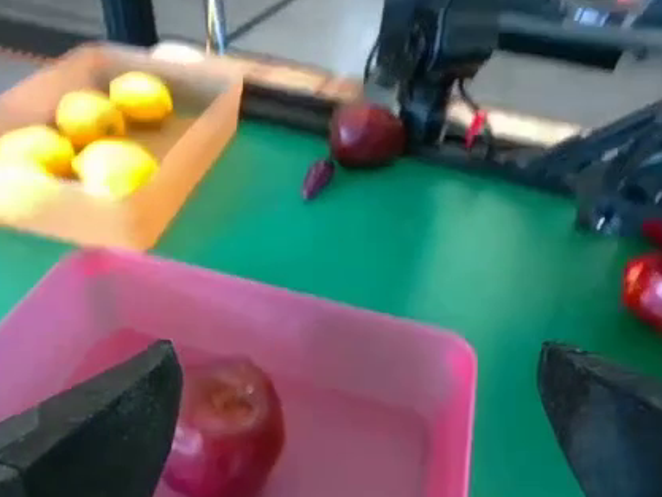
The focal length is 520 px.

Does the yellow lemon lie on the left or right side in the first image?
left
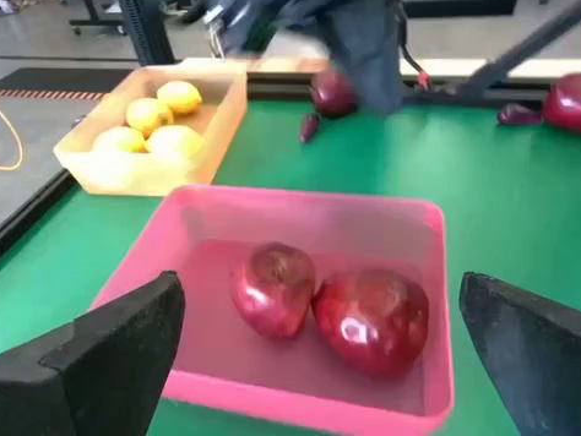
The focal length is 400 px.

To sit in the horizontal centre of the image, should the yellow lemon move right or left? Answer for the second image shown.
right
